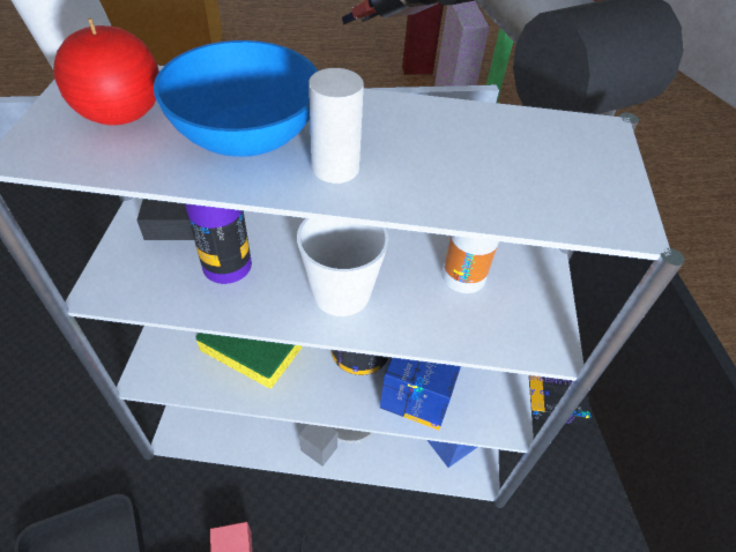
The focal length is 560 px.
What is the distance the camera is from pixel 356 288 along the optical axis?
1.616 ft

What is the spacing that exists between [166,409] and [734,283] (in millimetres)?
2269

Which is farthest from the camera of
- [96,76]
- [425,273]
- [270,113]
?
[425,273]

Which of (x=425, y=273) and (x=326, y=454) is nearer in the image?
(x=425, y=273)

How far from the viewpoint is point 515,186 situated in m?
0.414

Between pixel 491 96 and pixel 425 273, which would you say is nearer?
pixel 425 273

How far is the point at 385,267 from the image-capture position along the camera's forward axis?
575mm

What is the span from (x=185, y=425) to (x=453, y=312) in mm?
464

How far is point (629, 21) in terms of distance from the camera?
52.5 cm

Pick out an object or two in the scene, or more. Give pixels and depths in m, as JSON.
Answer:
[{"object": "cylinder", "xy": [335, 124], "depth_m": 0.367}, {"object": "bowl", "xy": [237, 96], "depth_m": 0.452}, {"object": "cup", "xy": [341, 253], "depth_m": 0.549}, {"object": "block", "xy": [318, 442], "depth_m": 0.740}]

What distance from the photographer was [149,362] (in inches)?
26.67

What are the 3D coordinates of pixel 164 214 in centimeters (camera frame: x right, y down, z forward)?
(-20.4, -6.2, 56.6)

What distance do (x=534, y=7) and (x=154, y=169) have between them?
45.2cm

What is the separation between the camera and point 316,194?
39.7 centimetres

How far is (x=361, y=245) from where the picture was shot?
53.6 centimetres

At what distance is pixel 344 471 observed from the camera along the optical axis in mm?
771

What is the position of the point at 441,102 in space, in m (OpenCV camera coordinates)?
(0.063, -0.148, 0.479)

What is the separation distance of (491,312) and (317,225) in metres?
0.188
